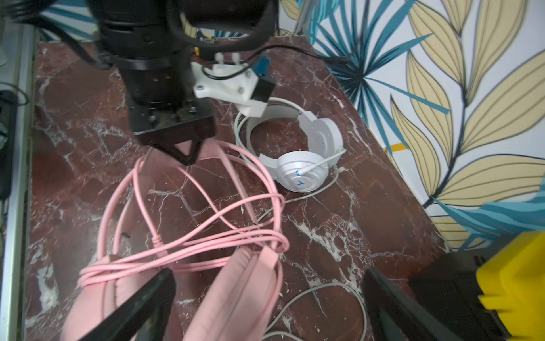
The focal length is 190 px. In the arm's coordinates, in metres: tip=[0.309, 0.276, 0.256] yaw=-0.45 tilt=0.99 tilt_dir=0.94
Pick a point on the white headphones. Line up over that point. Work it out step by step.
White headphones: at (299, 169)
Going straight down, the gripper lands at: (241, 277)
Gap right in the image: about 0.095 m
Gap up in the image: about 0.140 m
Image right, in the arm's axes = (cos(yaw), sin(yaw)) = (cos(-0.45), sin(-0.45)) = (0.900, -0.435)
Image up, in the arm's axes = (-sin(yaw), cos(yaw)) = (0.435, 0.900)
Move = gap right * image right + gap up * image up = 0.095 * (0.900, -0.435) + 0.140 * (0.435, 0.900) = (0.146, 0.085) m
Target = tip + move = (0.309, 0.276) + (0.146, 0.085) = (0.455, 0.361) m
Length of the move = sqrt(0.146^2 + 0.085^2) = 0.169 m
Lined up to begin with (within 0.02 m)? 0.169 >= 0.02, so no
